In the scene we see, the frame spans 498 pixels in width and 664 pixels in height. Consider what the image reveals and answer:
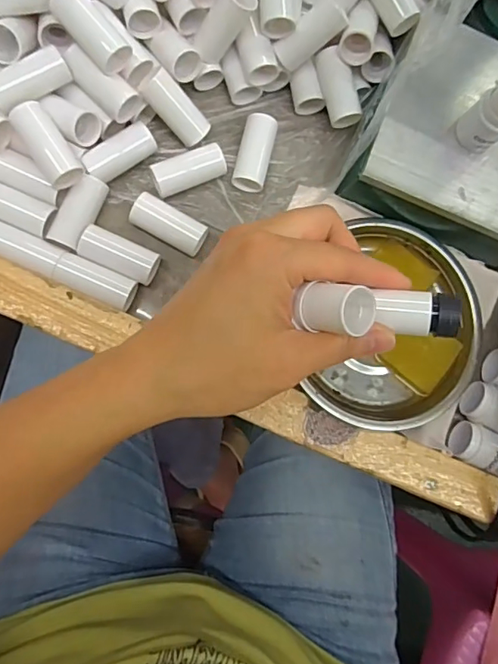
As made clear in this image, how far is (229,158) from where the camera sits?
0.337 m

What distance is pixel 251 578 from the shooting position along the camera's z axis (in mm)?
428

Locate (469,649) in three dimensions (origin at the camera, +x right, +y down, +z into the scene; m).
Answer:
(0.242, 0.347, 0.555)

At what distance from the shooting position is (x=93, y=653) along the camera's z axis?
33.4 cm

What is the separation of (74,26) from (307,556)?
1.331 feet

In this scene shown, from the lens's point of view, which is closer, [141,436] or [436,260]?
[436,260]

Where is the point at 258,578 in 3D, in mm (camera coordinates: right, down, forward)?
(8, 204, 424)

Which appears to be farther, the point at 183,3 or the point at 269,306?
the point at 183,3

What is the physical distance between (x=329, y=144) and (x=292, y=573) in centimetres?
33.3

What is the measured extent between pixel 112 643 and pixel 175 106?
34.7cm

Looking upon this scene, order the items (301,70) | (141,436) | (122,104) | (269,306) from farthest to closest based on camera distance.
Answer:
(141,436), (301,70), (122,104), (269,306)

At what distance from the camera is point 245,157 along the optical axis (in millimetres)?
324

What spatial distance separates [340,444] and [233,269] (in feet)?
0.489

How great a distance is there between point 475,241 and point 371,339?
0.504 ft

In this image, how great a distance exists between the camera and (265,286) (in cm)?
20.4

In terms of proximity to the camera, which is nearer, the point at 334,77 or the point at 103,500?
the point at 334,77

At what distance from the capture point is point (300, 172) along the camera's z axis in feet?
1.114

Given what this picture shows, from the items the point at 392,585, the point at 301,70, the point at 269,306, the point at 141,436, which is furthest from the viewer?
the point at 141,436

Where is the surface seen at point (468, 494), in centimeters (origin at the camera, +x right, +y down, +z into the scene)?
(13.5, 10.0, 31.0)

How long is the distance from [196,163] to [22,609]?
35.2 centimetres

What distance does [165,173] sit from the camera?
0.311 m

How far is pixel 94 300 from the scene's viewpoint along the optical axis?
0.971 feet

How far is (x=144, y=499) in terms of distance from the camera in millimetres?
458
